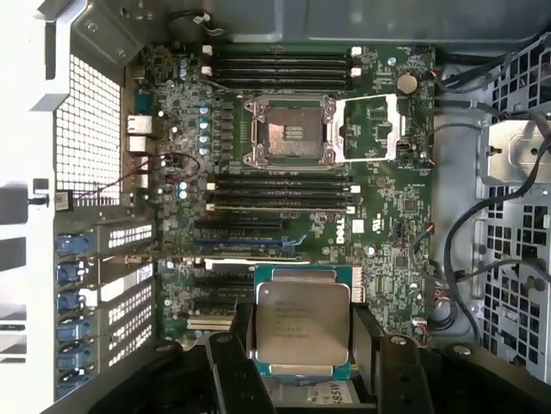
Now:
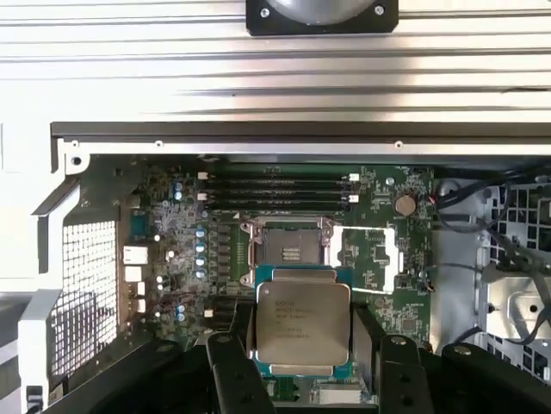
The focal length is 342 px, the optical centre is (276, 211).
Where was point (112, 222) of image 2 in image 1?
[117, 86]
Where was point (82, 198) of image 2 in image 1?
[89, 15]
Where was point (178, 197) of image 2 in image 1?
[183, 75]
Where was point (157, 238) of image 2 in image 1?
[161, 114]
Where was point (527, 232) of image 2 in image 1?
[528, 93]
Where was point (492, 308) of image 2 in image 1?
[493, 149]
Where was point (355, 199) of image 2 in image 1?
[358, 73]
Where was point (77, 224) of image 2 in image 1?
[83, 61]
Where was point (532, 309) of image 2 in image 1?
[533, 152]
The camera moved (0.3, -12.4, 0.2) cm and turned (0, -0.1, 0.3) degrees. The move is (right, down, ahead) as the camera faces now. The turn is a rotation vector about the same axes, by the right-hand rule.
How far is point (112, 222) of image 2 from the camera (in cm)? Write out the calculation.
Same point in image 1: (117, 86)
Lens distortion: small
With the camera's turn undone = (117, 86) rotated by (0, 0.1, -0.3) degrees = (117, 87)
Parallax in y = 87 - 222 = -135 px
Pixels from centre = 87 - 211 = -124 px
Depth = (focal length * move down - pixels from centre * move ahead) / parallax = (342 * (-12.4) - (-124) * 0.2) / (-135) = (-4240.8 - (-24.8)) / (-135) = -4216 / (-135) = 31.2 cm
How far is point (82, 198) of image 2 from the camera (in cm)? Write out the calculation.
Same point in image 1: (89, 15)
Lens distortion: small
With the camera's turn undone = (89, 15) rotated by (0, 0.1, -0.3) degrees = (89, 16)
Parallax in y = 16 - 198 = -182 px
Pixels from centre = 16 - 211 = -195 px
Depth = (focal length * move down - pixels from centre * move ahead) / parallax = (342 * (-12.4) - (-195) * 0.2) / (-182) = (-4240.8 - (-39)) / (-182) = -4201.8 / (-182) = 23.1 cm
